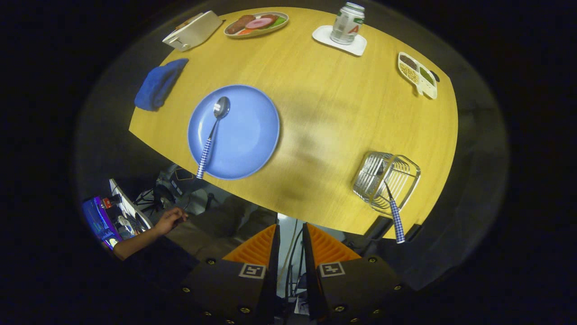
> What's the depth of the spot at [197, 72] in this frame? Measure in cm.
25.0 centimeters.
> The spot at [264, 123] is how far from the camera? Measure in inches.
10.4 inches.
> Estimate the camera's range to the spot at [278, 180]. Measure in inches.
11.5 inches.
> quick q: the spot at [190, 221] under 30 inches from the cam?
Yes.
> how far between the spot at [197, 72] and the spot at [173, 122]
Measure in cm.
16.9 centimeters.
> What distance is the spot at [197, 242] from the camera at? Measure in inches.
9.8 inches.
